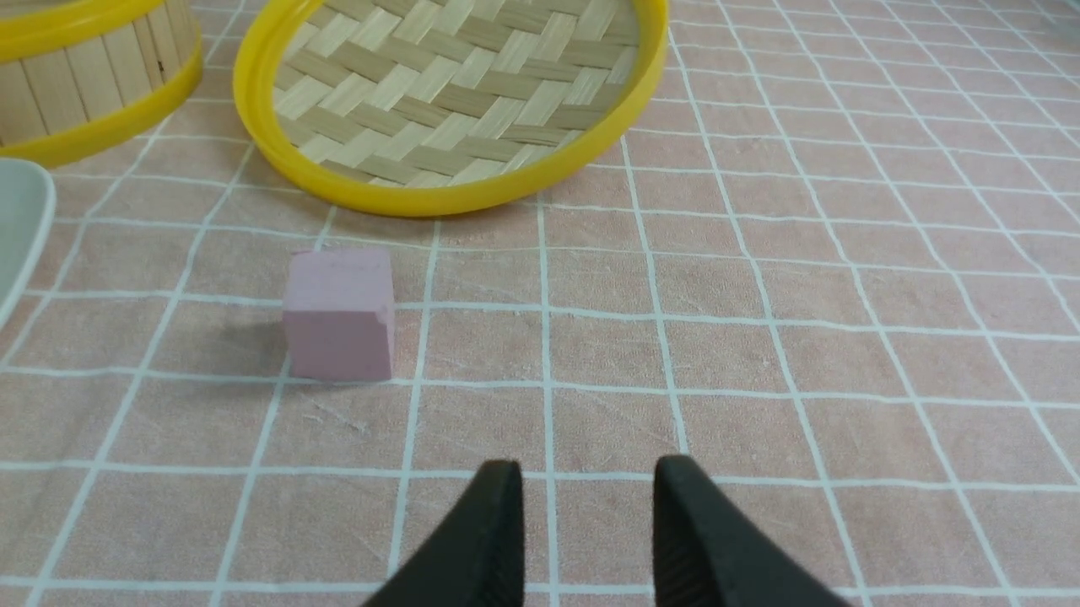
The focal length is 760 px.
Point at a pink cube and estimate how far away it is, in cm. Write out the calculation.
Position in the image: (339, 289)
Opposite edges: (338, 249), (338, 380)
Span in pixels = 380 - 249 = 131 px
Actual span ≈ 4.8 cm
Distance = focal length × actual span / span in pixels = 760 × 4.8 / 131 = 27.8 cm
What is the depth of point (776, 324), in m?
0.322
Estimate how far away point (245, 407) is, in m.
0.266
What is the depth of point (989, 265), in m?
0.366
